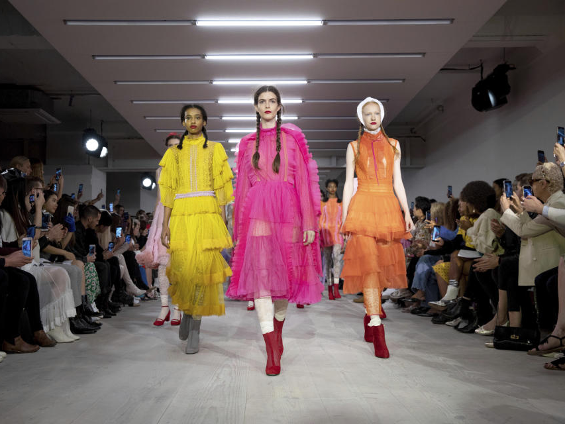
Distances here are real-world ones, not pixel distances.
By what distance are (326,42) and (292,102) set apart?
2437 mm

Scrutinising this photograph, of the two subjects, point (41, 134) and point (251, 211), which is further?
point (41, 134)

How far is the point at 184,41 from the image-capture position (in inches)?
232

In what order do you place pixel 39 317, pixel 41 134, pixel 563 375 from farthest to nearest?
1. pixel 41 134
2. pixel 39 317
3. pixel 563 375

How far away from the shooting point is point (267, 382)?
2.28 metres

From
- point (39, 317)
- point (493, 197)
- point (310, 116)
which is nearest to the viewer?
point (39, 317)

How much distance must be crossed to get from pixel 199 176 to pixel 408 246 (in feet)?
11.9

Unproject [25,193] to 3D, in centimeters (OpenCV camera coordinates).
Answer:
(-168, -12, 333)

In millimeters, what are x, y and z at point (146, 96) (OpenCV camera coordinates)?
(-2082, -1771, 7846)

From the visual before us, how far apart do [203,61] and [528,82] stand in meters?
4.59

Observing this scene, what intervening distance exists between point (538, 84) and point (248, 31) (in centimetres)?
413

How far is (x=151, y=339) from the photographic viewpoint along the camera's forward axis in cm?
347

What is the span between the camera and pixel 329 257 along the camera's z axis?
707 centimetres

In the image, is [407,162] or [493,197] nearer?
[493,197]

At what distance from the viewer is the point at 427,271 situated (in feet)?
16.2

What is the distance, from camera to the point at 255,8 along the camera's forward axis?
518 cm

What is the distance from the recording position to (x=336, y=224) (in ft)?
22.3

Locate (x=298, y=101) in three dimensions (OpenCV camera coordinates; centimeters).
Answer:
(26, -179, 837)

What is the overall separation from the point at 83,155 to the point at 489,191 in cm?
1118

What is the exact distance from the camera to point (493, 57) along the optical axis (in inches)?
321

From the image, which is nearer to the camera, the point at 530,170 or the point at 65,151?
the point at 530,170

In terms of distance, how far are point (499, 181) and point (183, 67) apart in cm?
427

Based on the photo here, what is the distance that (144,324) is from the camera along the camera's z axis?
4.26 metres
